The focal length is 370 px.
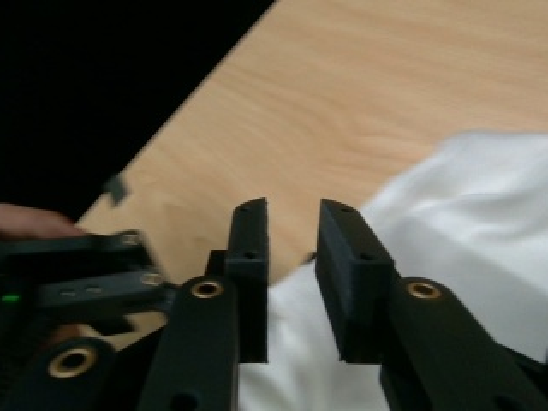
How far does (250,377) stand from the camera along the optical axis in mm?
172

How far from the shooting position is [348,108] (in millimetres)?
244

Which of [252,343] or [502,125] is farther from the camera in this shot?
[502,125]

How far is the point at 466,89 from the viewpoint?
8.01 inches

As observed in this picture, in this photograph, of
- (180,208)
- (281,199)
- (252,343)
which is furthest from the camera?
(180,208)

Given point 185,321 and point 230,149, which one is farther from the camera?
point 230,149

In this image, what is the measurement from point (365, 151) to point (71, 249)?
0.161m

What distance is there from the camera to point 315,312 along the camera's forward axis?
0.582ft

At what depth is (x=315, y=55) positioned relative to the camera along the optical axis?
291mm

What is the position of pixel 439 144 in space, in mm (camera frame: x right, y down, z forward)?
(85, -31, 195)

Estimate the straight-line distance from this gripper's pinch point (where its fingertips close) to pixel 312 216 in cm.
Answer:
10.5

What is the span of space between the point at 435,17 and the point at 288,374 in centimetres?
23.2

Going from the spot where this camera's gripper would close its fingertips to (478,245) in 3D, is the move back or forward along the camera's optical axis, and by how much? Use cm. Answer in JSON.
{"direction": "forward", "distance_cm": 4.4}

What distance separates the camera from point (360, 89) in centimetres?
24.6

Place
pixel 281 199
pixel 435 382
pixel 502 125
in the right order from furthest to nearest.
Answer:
pixel 281 199 → pixel 502 125 → pixel 435 382

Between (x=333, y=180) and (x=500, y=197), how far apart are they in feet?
0.287

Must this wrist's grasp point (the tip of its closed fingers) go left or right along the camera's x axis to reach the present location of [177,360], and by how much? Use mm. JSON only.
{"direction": "left", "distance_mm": 18}

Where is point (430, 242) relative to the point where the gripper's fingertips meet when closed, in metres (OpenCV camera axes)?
(0.062, 0.009, 0.047)

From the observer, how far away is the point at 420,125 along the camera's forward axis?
207mm

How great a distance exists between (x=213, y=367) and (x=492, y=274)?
0.136 meters

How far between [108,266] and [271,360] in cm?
8.5

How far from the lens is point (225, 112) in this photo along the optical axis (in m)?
0.322

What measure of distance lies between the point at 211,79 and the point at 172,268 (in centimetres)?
19.9

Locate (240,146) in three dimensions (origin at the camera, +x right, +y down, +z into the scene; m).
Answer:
(-0.026, -0.045, 0.285)

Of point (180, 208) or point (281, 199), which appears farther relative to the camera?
point (180, 208)

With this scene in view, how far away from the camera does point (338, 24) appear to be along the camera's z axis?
29.6 cm

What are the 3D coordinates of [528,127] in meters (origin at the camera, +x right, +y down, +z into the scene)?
(0.117, -0.036, 0.176)
